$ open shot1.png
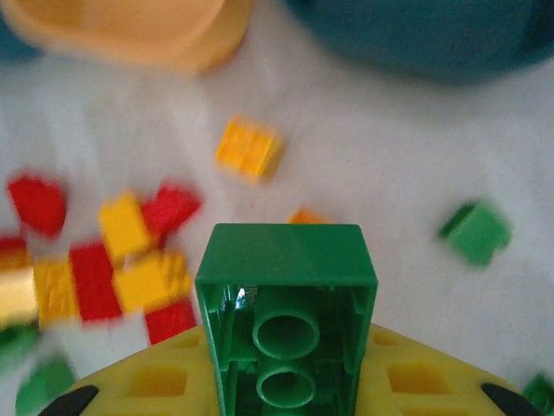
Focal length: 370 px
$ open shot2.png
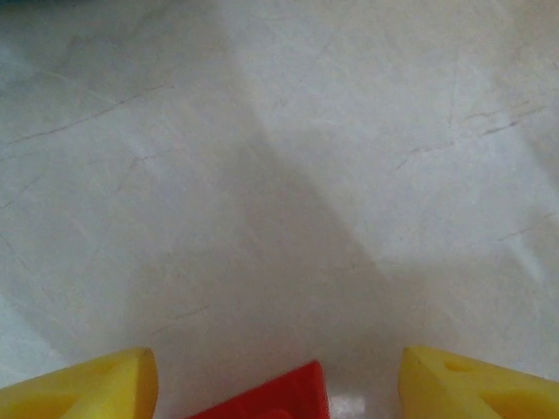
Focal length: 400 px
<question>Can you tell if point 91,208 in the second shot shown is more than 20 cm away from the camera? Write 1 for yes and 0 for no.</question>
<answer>0</answer>
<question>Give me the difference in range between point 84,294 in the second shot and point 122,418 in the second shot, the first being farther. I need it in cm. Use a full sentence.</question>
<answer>How much farther point 84,294 in the second shot is than point 122,418 in the second shot from the camera: 3.0 cm.</answer>
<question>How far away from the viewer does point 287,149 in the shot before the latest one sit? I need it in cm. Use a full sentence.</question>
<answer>The distance from the camera to point 287,149 in the shot before the latest one comes out to 25.9 cm.</answer>
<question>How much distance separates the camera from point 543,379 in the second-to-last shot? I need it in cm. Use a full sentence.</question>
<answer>The photo places point 543,379 in the second-to-last shot at a depth of 22.1 cm.</answer>
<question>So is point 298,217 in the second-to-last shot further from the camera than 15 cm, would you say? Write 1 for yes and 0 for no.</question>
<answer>1</answer>
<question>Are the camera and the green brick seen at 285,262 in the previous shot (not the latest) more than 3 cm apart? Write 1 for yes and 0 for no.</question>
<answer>1</answer>
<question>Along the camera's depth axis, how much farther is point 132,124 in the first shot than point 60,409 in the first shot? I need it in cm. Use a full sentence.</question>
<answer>Behind point 60,409 in the first shot, at a greater camera distance, sits point 132,124 in the first shot, by 23.1 cm.</answer>
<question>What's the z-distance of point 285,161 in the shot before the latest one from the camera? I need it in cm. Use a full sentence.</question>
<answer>Looking through the camera, point 285,161 in the shot before the latest one is about 25.9 cm away.</answer>
